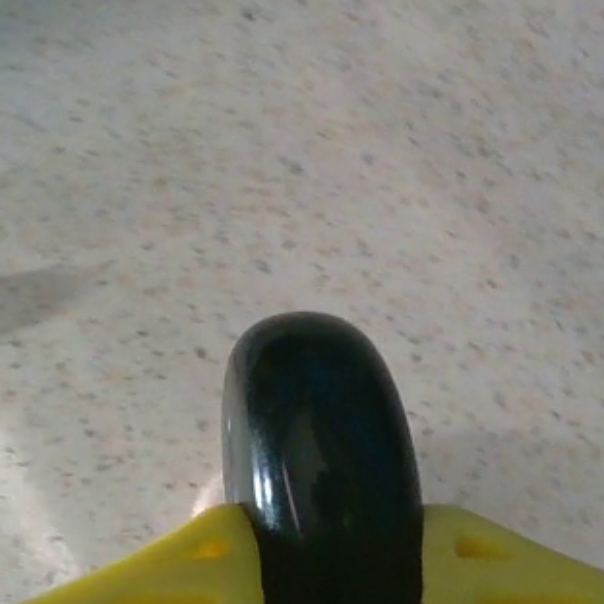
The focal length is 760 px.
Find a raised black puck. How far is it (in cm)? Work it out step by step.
Position in the image: (320, 417)
Edge pixels: (249, 515), (418, 482)
Apparent size = sqrt((418 - 249)^2 + (515 - 482)^2) = 172 px
Actual size: about 1.9 cm
Distance from the camera = focal length * actual size / apparent size = 760 * 1.9 / 172 = 8.4 cm
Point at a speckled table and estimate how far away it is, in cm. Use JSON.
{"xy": [581, 88], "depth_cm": 26.9}
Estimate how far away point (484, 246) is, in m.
0.26
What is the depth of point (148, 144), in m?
0.29
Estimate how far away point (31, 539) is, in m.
0.25
